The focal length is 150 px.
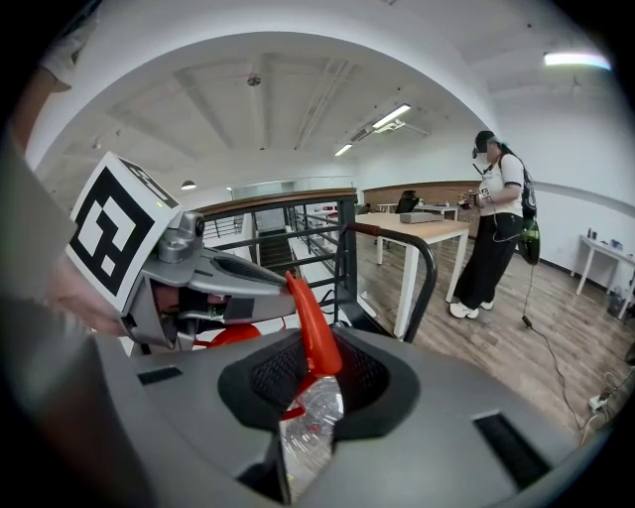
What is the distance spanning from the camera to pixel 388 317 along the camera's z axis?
117.8cm

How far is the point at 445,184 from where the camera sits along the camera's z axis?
309.7 cm

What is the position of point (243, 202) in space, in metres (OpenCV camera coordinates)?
(-0.393, -0.278, 0.704)

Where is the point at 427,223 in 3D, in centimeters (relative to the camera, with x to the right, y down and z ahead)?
(80.0, -24.4, 96.1)

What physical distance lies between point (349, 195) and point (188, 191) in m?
7.588

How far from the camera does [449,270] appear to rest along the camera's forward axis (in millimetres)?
1715

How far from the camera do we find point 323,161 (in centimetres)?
604.9

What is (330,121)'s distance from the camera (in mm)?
3644

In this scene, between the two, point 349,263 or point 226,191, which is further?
point 226,191

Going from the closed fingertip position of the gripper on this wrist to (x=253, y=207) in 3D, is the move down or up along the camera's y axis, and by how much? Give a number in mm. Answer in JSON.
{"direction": "up", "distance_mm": 309}

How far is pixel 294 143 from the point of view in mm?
5206

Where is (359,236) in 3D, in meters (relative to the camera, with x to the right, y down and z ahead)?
(1.118, -0.553, 4.059)

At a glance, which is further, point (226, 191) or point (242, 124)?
point (226, 191)

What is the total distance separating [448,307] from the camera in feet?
3.645

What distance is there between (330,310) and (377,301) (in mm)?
535

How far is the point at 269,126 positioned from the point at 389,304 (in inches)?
222.16

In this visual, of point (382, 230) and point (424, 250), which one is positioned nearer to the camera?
point (424, 250)

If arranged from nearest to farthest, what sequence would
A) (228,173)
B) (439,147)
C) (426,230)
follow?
(426,230), (439,147), (228,173)

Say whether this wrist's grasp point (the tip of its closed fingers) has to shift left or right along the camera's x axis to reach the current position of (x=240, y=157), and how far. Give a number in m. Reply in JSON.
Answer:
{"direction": "left", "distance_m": 3.259}

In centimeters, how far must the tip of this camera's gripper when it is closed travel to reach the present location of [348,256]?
93.4

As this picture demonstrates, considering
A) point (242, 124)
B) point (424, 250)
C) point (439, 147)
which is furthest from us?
point (242, 124)

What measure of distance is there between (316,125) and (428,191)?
402.7 centimetres

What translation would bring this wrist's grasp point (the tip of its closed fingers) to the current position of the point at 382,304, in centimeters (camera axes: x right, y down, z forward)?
(61.6, 40.7, 124.2)

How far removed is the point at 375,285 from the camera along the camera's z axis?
168.1cm

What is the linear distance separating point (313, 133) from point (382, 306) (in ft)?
18.864

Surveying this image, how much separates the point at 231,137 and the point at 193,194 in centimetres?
305.7

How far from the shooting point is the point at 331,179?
6.423 m
